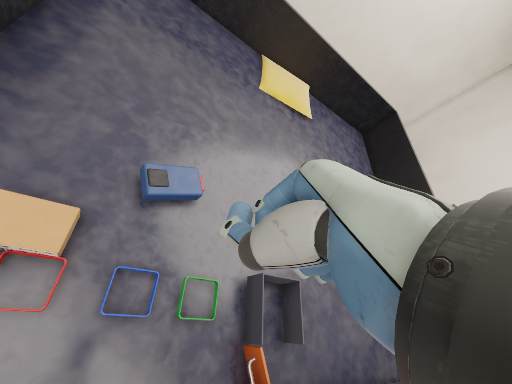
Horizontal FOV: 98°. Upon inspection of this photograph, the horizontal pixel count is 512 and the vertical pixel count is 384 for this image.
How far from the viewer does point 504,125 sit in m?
1.998

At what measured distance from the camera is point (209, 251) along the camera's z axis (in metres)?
0.607

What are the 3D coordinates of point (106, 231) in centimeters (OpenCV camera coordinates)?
(-32.7, 8.7, 48.6)

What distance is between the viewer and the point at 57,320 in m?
0.389

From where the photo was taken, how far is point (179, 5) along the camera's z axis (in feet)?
3.285

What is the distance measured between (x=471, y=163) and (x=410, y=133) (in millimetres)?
750

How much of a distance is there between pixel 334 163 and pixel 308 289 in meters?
0.759

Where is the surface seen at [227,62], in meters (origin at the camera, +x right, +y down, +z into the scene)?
(-0.134, -0.609, 1.043)

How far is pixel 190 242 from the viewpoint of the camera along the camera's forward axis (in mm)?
586

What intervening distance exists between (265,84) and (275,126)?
260 millimetres

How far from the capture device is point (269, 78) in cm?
117.6

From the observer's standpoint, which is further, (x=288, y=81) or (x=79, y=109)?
(x=288, y=81)

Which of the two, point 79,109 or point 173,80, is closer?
point 79,109

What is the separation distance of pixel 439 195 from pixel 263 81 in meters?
2.192

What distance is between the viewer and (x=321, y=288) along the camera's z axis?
0.802 meters

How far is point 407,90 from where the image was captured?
2.374m

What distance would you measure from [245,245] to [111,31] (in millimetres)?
943

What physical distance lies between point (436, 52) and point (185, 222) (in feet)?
8.918

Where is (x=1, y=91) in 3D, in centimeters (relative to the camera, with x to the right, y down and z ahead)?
(-54.7, -21.6, 47.7)

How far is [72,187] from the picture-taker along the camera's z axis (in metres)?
0.482

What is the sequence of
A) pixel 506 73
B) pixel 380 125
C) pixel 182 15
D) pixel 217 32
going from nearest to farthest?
pixel 182 15 → pixel 217 32 → pixel 380 125 → pixel 506 73

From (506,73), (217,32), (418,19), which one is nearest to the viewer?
(217,32)

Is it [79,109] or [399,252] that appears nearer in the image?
[399,252]
